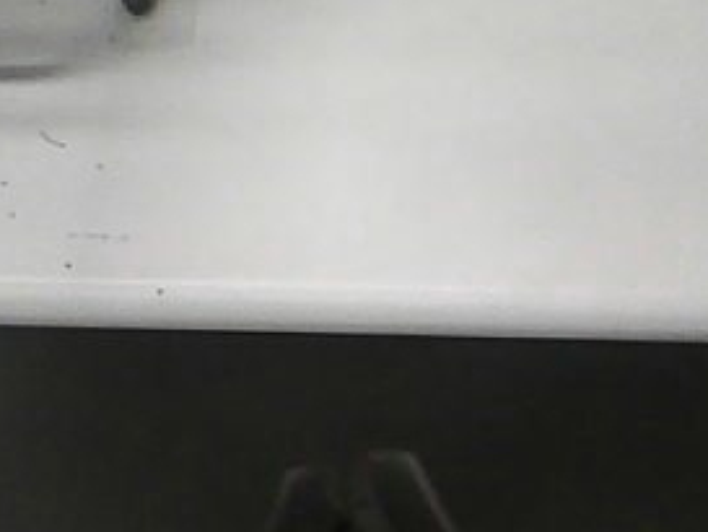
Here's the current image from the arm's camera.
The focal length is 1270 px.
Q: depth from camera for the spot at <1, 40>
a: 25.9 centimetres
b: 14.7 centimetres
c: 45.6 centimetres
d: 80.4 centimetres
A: c
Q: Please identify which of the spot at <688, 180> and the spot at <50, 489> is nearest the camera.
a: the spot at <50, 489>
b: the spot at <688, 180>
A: b
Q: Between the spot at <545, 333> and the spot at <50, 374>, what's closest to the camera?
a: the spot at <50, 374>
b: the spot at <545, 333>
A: b
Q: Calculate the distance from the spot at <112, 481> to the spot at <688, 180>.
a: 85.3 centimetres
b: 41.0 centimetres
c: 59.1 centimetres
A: a
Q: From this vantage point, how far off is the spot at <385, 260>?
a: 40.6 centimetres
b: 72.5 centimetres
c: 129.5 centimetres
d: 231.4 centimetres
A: a
